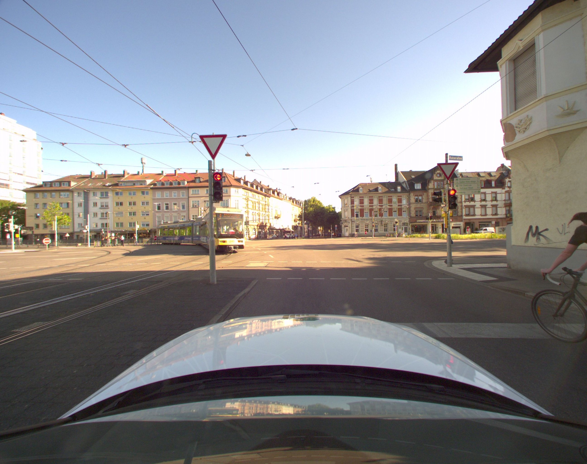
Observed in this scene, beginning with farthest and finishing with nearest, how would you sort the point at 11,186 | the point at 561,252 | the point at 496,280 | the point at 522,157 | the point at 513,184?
the point at 11,186 → the point at 513,184 → the point at 522,157 → the point at 496,280 → the point at 561,252

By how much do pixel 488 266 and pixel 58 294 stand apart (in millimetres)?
13292

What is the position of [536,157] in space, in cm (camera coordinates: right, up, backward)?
(719, 217, -662)

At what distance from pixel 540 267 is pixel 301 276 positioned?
216 inches

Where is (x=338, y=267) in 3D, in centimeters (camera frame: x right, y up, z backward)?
(168, -149, -905)

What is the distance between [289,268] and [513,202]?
8183mm

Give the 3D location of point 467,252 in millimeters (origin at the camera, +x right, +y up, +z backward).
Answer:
(10784, -1376, -13964)

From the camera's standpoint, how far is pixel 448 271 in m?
8.07

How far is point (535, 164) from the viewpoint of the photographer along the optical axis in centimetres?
673

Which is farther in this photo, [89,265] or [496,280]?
[89,265]

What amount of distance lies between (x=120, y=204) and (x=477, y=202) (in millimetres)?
96239

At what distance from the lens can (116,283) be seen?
6.44 m

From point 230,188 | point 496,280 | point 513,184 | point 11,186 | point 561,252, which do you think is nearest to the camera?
point 561,252

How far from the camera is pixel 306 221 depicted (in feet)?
215

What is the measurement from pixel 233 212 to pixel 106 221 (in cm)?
6328

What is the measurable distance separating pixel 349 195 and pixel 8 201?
103916 millimetres

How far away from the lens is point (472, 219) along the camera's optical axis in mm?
56872

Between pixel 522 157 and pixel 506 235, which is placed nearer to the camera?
pixel 522 157

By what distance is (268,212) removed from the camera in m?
75.2

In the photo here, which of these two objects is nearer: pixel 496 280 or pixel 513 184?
pixel 496 280

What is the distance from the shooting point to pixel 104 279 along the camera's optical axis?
7.04 metres

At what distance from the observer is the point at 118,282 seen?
6.87m

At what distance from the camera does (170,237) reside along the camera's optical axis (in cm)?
3185
